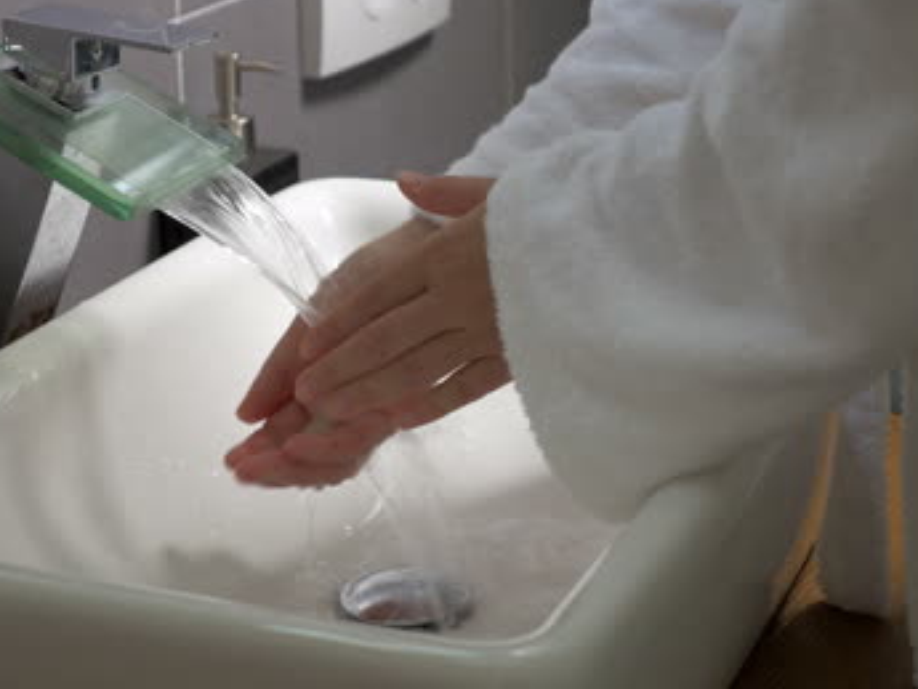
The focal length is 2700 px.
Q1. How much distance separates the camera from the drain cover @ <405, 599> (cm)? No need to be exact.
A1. 146 centimeters

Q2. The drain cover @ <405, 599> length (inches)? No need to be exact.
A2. 3 inches

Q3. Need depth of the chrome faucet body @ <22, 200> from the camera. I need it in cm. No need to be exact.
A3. 143 centimeters

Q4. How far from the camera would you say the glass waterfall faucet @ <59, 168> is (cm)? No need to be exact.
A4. 136 centimeters

